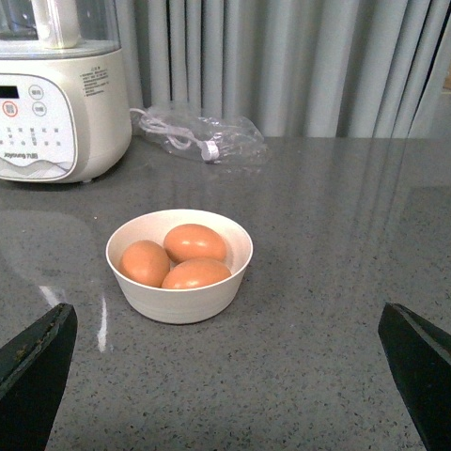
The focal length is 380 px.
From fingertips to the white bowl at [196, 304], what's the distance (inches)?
7.0 in

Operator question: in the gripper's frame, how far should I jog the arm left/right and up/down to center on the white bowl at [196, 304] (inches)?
left: 0.1 in, down: 4.6 in

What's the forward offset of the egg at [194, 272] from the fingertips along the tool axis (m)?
0.150 m

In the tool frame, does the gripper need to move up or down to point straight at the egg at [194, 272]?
down

